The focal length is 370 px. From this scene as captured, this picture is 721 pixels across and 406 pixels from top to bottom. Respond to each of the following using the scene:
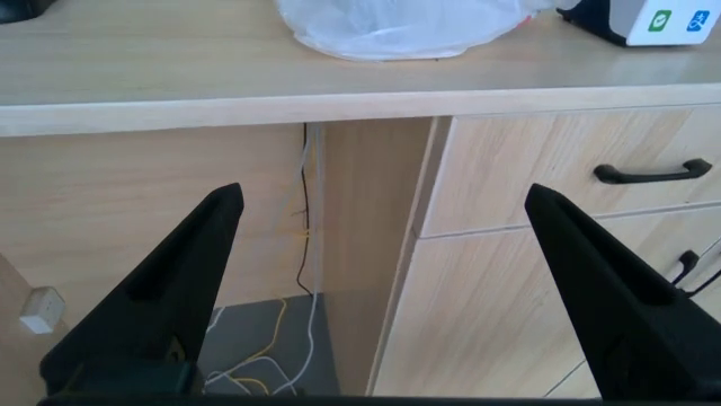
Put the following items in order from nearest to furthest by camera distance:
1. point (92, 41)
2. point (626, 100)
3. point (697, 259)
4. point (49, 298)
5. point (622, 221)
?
point (92, 41), point (626, 100), point (622, 221), point (697, 259), point (49, 298)

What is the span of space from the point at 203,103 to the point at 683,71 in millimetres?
405

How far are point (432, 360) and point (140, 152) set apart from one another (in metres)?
0.701

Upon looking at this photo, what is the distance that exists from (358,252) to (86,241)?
2.352 feet

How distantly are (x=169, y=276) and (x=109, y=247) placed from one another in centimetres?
100.7

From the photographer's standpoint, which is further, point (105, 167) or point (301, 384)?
point (301, 384)

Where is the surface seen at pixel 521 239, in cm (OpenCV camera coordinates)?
(18.0, 3.3, 41.5)

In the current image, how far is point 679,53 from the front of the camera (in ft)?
1.171

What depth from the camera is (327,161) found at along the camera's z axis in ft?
2.631

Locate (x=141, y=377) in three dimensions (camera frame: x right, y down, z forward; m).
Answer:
(-0.038, 0.029, 0.063)

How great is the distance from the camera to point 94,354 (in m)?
0.066

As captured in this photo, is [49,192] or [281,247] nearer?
[49,192]

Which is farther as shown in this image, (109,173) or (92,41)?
(109,173)

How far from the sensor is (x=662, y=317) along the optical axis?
0.077 metres

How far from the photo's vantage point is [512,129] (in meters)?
0.303

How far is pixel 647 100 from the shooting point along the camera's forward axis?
30.9cm

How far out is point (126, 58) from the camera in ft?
0.842

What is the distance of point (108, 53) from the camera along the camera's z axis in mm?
259

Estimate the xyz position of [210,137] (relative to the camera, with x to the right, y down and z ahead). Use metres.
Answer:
(-0.320, -0.155, 0.769)

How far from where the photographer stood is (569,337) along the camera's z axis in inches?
25.91

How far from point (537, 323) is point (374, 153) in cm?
38.6

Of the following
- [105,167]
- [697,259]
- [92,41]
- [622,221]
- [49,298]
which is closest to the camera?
[92,41]

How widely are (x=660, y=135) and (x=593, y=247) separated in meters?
0.337
